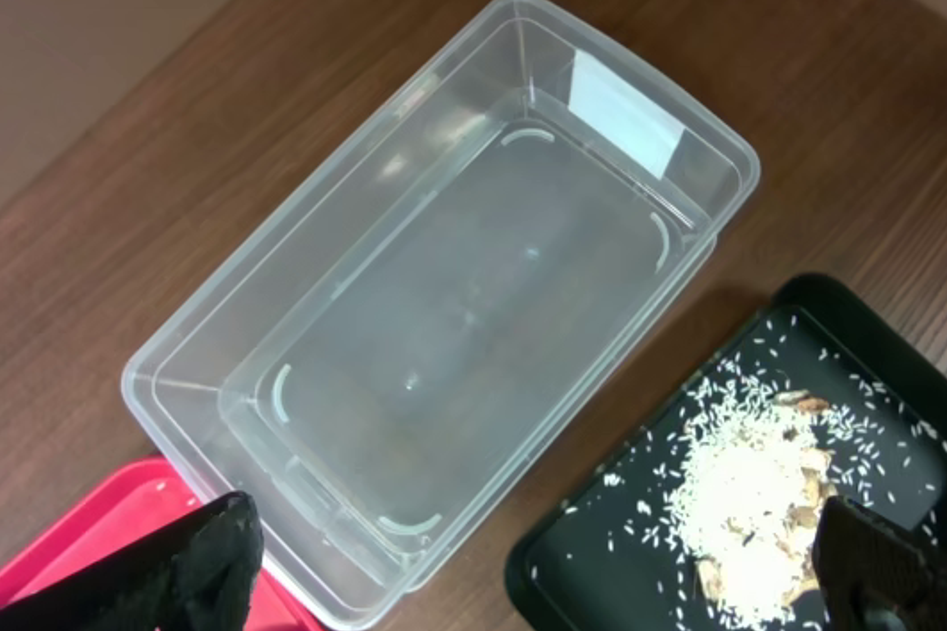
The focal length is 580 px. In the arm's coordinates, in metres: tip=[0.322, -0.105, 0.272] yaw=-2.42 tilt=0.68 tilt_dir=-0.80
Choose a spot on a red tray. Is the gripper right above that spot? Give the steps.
Red tray: pixel (143, 498)
Going straight down, the gripper lands at: (554, 476)
Error right in the image ≈ -0.270 m
Error up in the image ≈ -0.018 m
Image right, in the arm's axes = (cos(yaw), sin(yaw)) = (cos(-2.42), sin(-2.42)) = (-0.751, -0.661)
Image up, in the arm's axes = (-sin(yaw), cos(yaw)) = (0.661, -0.751)
Move = error right × image right + error up × image up = -0.270 × (-0.751, -0.661) + (-0.018) × (0.661, -0.751) = (0.191, 0.192) m
New position = tip + move = (0.322, -0.105) + (0.191, 0.192) = (0.513, 0.087) m
Distance to move = √(0.191² + 0.192²) = 0.271 m
Lined up (within 0.02 m)? 0.271 ≥ 0.02, so no
